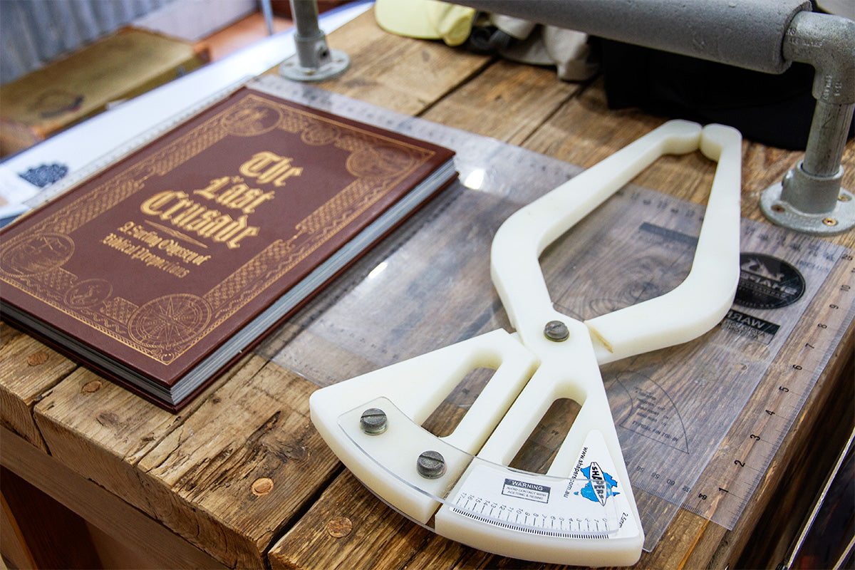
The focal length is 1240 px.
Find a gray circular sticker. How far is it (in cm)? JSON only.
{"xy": [768, 282], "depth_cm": 109.2}
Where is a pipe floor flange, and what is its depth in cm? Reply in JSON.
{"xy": [318, 72], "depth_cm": 141.1}
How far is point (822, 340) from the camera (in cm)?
104.0
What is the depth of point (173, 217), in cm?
115.4
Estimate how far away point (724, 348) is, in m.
1.040
